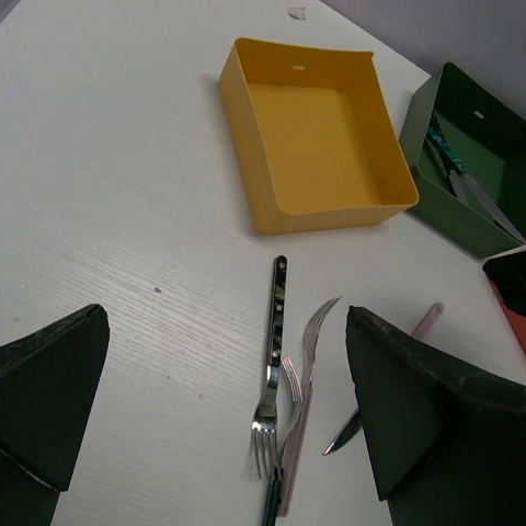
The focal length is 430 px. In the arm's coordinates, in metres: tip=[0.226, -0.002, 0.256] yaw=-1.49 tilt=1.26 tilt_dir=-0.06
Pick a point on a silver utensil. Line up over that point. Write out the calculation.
Silver utensil: pixel (264, 426)
Where the gripper would land: (122, 378)
Gap right in the image ≈ 0.131 m
Gap up in the image ≈ -0.039 m
Image right, in the arm's axes = (cos(yaw), sin(yaw)) = (cos(-1.49), sin(-1.49)) = (0.081, -0.997)
Image up, in the arm's axes = (-sin(yaw), cos(yaw)) = (0.997, 0.081)
Move = gap right × image right + gap up × image up = 0.131 × (0.081, -0.997) + (-0.039) × (0.997, 0.081) = (-0.028, -0.134) m
New position = tip + move = (0.226, -0.002) + (-0.028, -0.134) = (0.198, -0.136) m
Distance to move = √((-0.028)² + (-0.134)²) = 0.137 m
Lined up before moving (within 0.02 m)? 0.137 ≥ 0.02, so no
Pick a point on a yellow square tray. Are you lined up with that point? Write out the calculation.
Yellow square tray: pixel (322, 164)
Where the gripper would land: (122, 378)
Gap right in the image ≈ 0.209 m
Gap up in the image ≈ 0.255 m
Image right, in the arm's axes = (cos(yaw), sin(yaw)) = (cos(-1.49), sin(-1.49)) = (0.081, -0.997)
Image up, in the arm's axes = (-sin(yaw), cos(yaw)) = (0.997, 0.081)
Move = gap right × image right + gap up × image up = 0.209 × (0.081, -0.997) + 0.255 × (0.997, 0.081) = (0.271, -0.188) m
New position = tip + move = (0.226, -0.002) + (0.271, -0.188) = (0.497, -0.190) m
Distance to move = √(0.271² + (-0.188)²) = 0.330 m
Lined up (within 0.02 m)? 0.330 ≥ 0.02, so no
